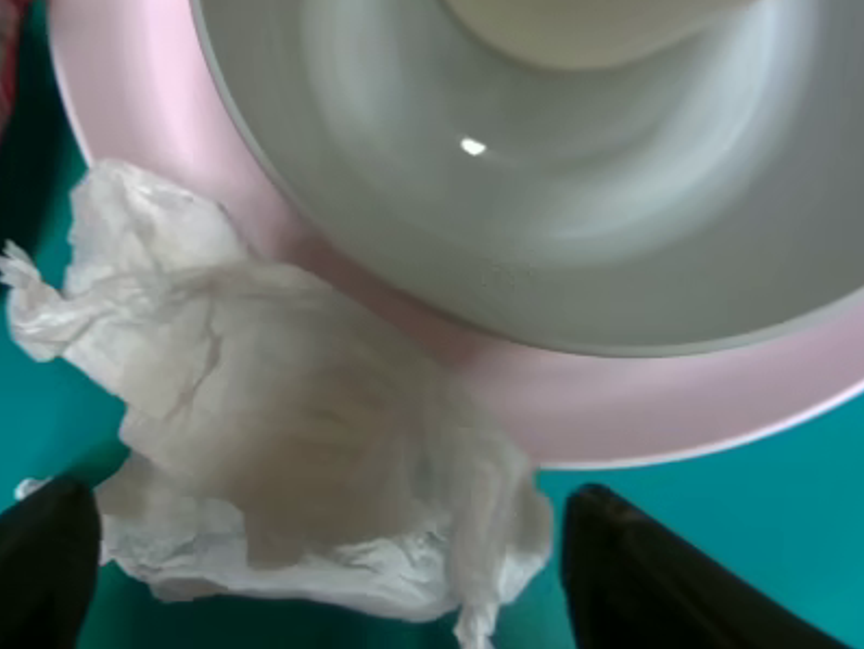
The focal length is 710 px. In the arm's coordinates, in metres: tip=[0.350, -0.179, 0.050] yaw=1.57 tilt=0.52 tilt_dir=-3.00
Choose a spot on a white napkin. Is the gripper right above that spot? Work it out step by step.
White napkin: pixel (320, 482)
Going straight down, the gripper lands at: (332, 494)
Gap right in the picture: about -0.002 m
Gap up in the picture: about 0.002 m
Picture right, in the arm's axes = (cos(yaw), sin(yaw)) = (cos(1.57), sin(1.57)) = (0.001, 1.000)
Picture up, in the arm's axes = (-sin(yaw), cos(yaw)) = (-1.000, 0.001)
Move = gap right * picture right + gap up * picture up = -0.002 * (0.001, 1.000) + 0.002 * (-1.000, 0.001) = (-0.002, -0.002) m
Goal = tip + move = (0.350, -0.179) + (-0.002, -0.002) = (0.348, -0.181) m
Length of the move = sqrt((-0.002)^2 + (-0.002)^2) = 0.003 m
Lined up (within 0.02 m)? 0.003 < 0.02, so yes
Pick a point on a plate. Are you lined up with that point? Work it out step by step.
Plate: pixel (600, 413)
Going straight down, the gripper lands at: (332, 494)
Gap right in the picture: about 0.046 m
Gap up in the picture: about 0.009 m
Picture right, in the arm's axes = (cos(yaw), sin(yaw)) = (cos(1.57), sin(1.57)) = (0.001, 1.000)
Picture up, in the arm's axes = (-sin(yaw), cos(yaw)) = (-1.000, 0.001)
Move = gap right * picture right + gap up * picture up = 0.046 * (0.001, 1.000) + 0.009 * (-1.000, 0.001) = (-0.009, 0.046) m
Goal = tip + move = (0.350, -0.179) + (-0.009, 0.046) = (0.341, -0.133) m
Length of the move = sqrt((-0.009)^2 + 0.046^2) = 0.047 m
Lined up (within 0.02 m)? 0.047 >= 0.02, so no
